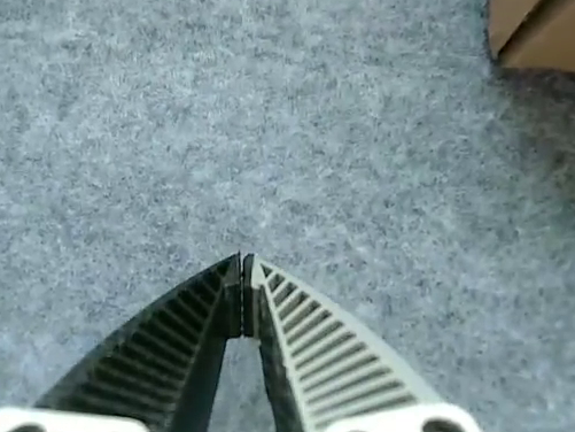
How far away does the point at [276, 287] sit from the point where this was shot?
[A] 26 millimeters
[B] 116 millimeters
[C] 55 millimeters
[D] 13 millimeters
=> B
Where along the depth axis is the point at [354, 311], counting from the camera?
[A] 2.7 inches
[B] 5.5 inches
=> B
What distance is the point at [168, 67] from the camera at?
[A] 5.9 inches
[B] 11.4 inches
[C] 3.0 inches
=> A
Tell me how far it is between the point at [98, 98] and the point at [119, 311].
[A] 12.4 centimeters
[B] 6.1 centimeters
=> B
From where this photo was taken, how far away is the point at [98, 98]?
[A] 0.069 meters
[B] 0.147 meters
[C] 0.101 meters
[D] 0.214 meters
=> B
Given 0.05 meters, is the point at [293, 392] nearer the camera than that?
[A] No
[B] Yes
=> A
